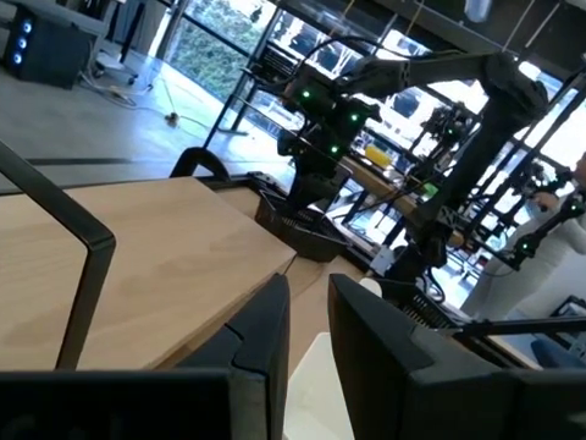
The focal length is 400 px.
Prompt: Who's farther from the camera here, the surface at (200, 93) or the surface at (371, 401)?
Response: the surface at (200, 93)

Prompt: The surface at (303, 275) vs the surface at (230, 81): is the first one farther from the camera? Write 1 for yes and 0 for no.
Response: 0

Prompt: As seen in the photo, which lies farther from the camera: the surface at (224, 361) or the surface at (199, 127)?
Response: the surface at (199, 127)

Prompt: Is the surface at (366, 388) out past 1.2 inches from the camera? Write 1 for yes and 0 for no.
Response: 1

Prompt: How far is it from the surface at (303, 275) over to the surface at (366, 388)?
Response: 21.3 inches

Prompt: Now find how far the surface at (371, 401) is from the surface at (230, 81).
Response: 186.2 inches

